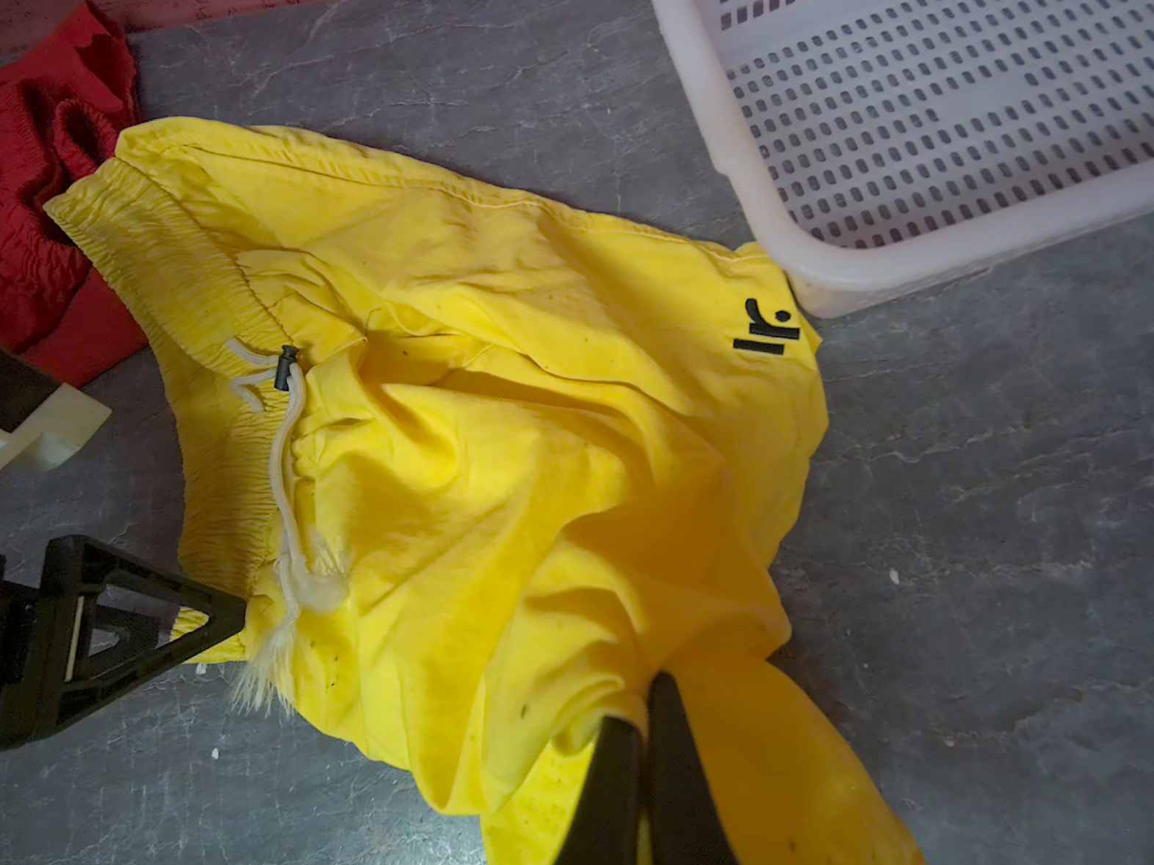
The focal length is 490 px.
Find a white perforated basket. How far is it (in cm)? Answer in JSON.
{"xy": [924, 138], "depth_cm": 28.9}
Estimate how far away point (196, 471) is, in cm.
28.7
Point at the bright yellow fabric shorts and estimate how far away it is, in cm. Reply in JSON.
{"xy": [539, 414], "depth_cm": 23.0}
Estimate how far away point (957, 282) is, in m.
0.263
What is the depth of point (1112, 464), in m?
0.227
